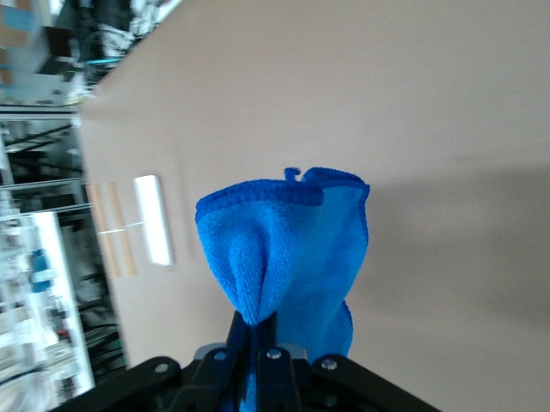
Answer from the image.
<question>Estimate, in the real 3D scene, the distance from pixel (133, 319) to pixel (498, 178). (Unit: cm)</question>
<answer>114.0 centimeters.</answer>
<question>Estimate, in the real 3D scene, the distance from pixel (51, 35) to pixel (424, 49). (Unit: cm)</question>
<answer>104.1 centimeters.</answer>
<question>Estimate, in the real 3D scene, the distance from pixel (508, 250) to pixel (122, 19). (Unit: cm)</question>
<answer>89.0 centimeters.</answer>
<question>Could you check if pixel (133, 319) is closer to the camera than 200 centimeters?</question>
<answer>Yes.</answer>
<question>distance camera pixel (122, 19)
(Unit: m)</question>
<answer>0.776 meters.</answer>
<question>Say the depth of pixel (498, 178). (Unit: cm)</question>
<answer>30.8 centimeters.</answer>
